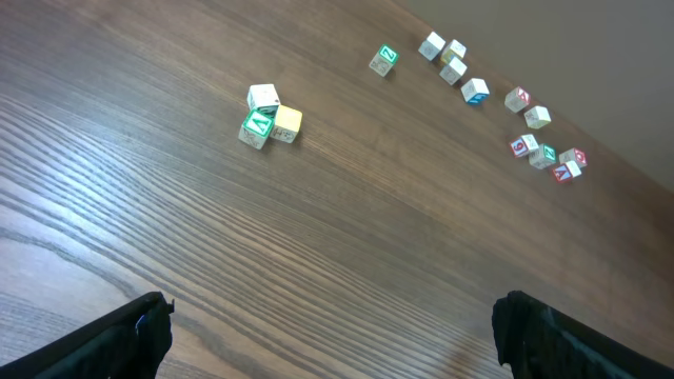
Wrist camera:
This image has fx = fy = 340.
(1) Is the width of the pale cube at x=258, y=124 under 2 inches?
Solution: yes
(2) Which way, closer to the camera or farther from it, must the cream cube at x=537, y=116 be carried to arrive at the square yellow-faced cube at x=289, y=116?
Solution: closer
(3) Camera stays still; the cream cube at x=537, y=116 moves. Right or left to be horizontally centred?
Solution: left
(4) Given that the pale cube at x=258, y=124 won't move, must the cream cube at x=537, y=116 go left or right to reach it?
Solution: left
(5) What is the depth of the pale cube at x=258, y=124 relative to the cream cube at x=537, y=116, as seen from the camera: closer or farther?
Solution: closer
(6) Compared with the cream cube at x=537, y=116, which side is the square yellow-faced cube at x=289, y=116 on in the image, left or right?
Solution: left
